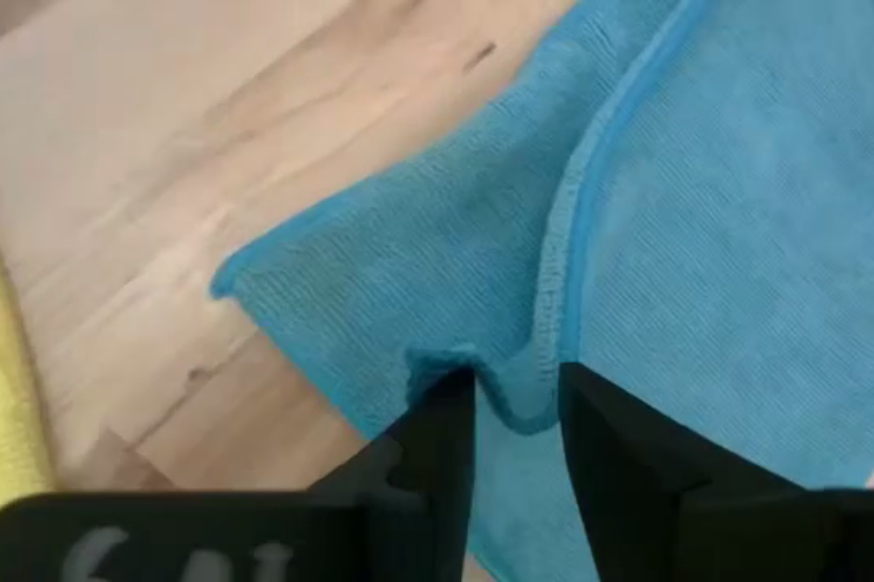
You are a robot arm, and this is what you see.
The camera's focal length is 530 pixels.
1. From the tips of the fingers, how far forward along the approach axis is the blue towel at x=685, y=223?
0.093 m.
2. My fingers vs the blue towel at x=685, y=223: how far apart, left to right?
Right 0.070 m.
